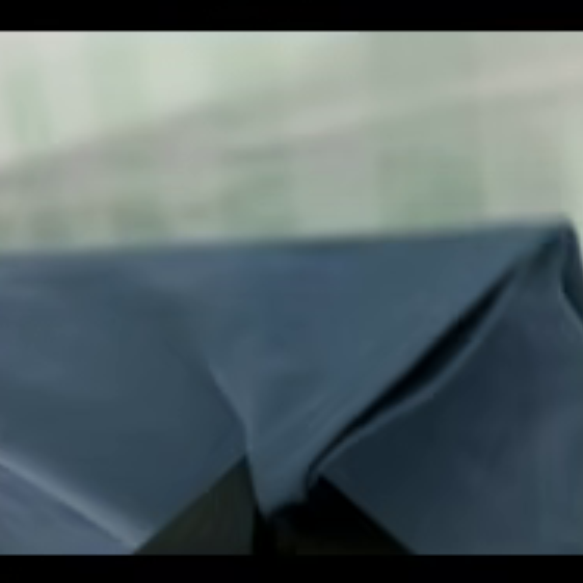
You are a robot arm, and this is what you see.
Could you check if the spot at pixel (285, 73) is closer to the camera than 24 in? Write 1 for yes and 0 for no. 1
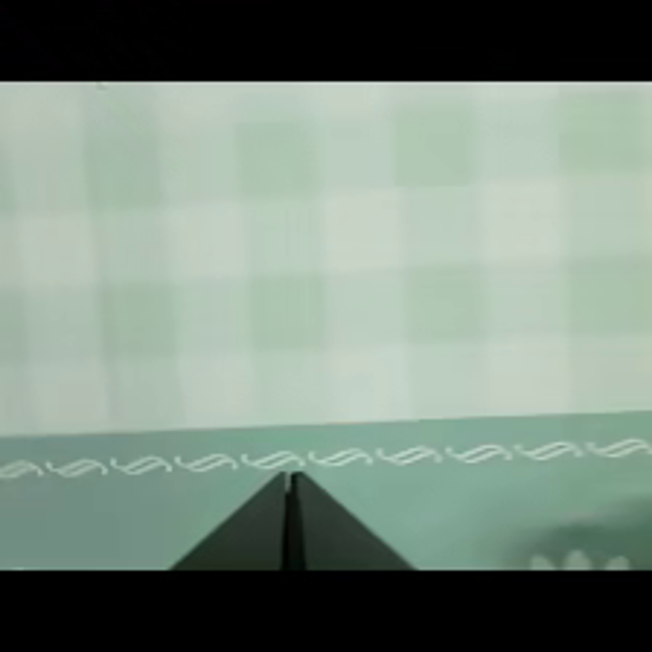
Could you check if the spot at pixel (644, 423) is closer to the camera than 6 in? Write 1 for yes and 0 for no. 0
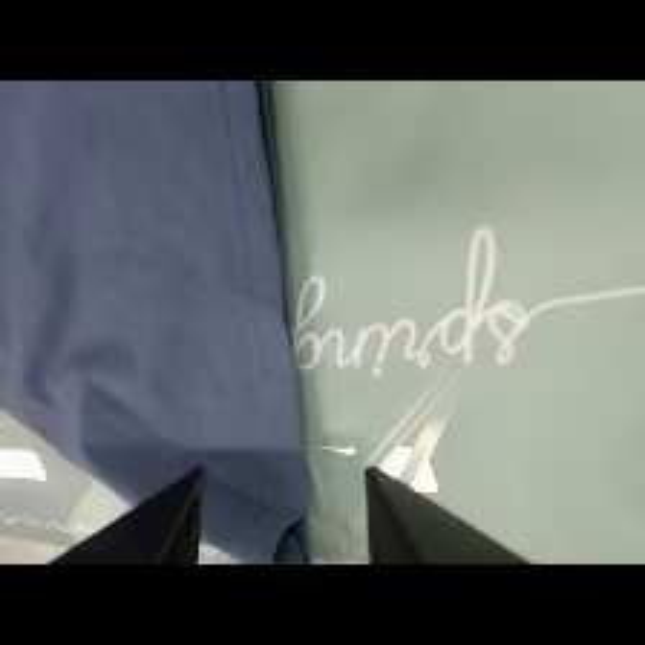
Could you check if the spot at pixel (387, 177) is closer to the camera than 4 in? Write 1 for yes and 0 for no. 0
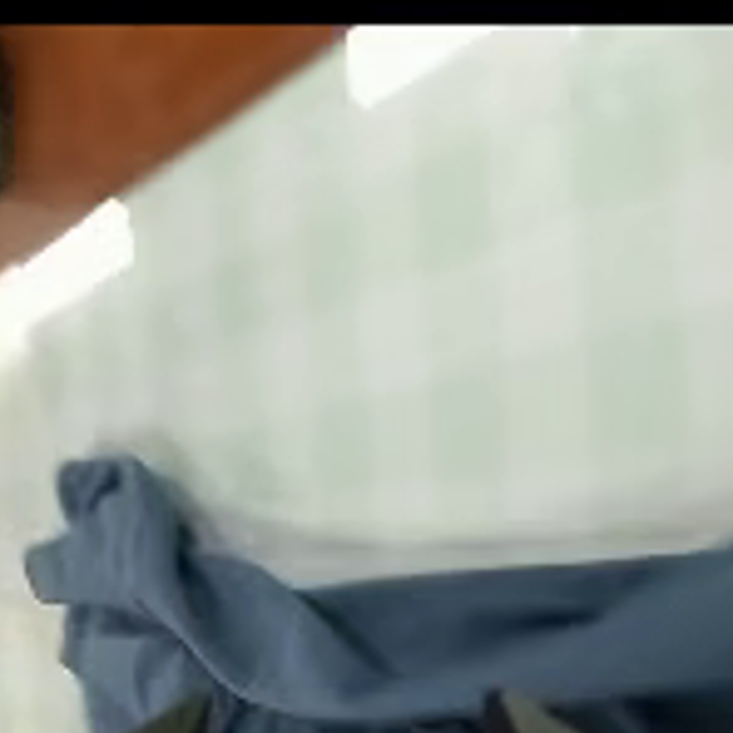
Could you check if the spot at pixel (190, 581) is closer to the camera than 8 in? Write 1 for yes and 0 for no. 0
